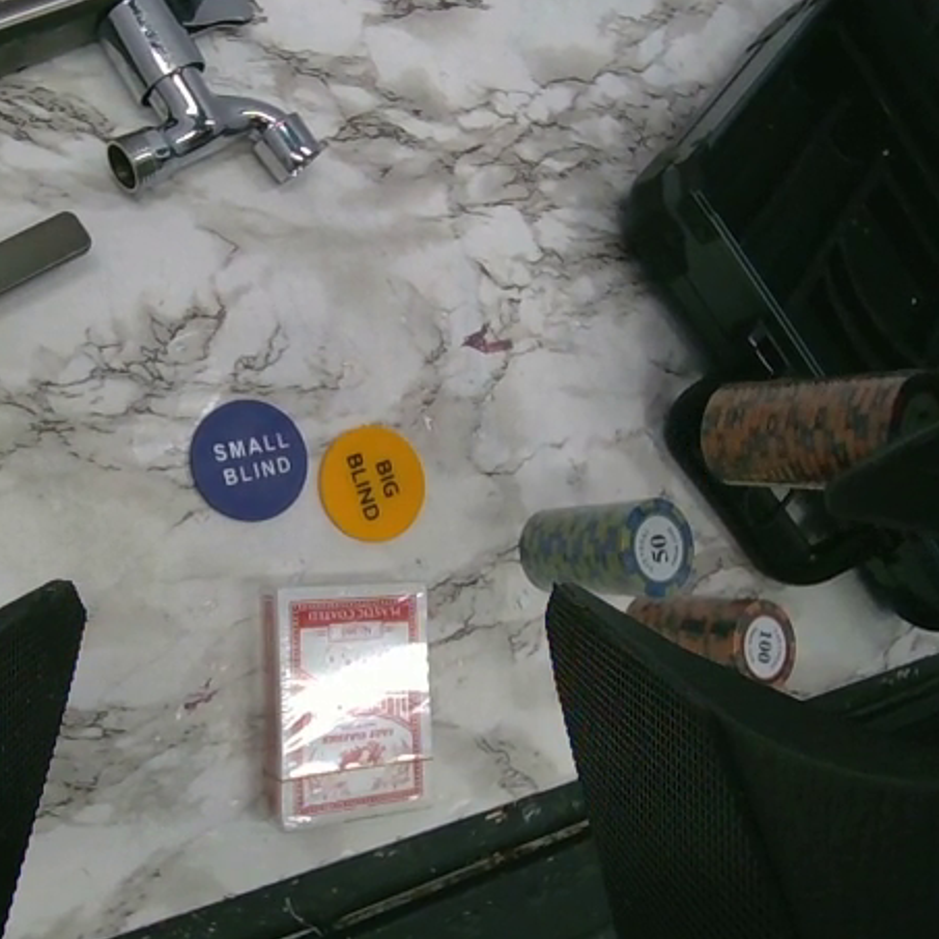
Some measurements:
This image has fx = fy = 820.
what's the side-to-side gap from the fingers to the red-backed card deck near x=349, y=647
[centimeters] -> right: 0.7
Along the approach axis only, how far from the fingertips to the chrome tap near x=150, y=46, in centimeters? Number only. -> 23.2
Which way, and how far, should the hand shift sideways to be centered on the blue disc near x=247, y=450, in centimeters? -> left: 3.3
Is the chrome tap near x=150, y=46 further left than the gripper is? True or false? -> true
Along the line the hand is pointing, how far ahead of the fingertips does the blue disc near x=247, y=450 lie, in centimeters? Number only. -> 13.8
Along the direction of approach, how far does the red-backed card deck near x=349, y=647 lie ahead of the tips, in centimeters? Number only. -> 7.6
